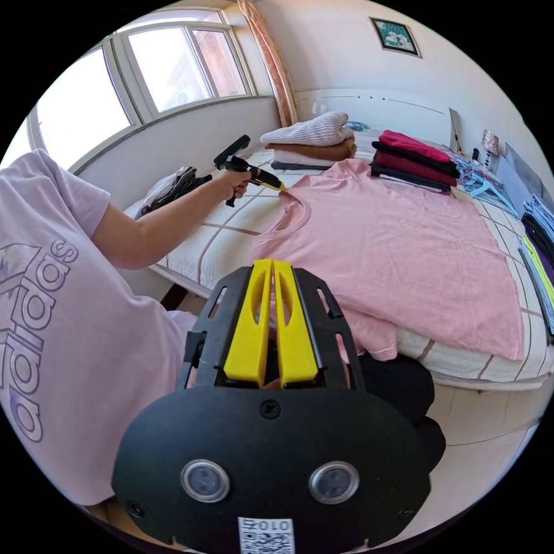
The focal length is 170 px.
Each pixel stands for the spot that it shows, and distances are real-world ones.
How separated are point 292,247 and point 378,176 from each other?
1.714ft

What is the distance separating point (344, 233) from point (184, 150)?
1255 mm

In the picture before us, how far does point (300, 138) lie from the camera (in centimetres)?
56.3

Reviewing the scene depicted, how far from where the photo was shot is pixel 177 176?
1.745 ft

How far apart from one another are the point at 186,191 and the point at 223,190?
0.30 m

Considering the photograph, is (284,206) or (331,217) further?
(284,206)

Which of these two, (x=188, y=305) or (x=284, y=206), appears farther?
(x=188, y=305)

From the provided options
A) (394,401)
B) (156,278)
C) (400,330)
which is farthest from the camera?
(156,278)

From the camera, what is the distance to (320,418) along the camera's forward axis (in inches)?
1.58

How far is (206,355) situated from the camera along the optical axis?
0.205 ft

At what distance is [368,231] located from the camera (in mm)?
361

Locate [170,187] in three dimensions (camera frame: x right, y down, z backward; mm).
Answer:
(-399, -343, -513)

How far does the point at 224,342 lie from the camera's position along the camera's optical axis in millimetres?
68

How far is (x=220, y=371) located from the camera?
59 mm

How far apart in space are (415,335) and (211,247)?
55.1 cm

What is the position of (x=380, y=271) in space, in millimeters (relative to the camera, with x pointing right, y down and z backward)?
(201, -13, -294)

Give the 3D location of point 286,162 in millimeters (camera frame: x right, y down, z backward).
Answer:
(47, -546, -700)

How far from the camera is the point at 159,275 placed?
1062 mm

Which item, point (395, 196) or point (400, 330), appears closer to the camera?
point (400, 330)

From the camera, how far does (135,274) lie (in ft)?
2.89

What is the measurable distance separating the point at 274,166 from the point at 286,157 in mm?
95

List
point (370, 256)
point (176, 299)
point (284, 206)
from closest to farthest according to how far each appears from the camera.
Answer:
point (370, 256) < point (284, 206) < point (176, 299)

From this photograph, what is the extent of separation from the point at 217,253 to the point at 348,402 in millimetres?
473
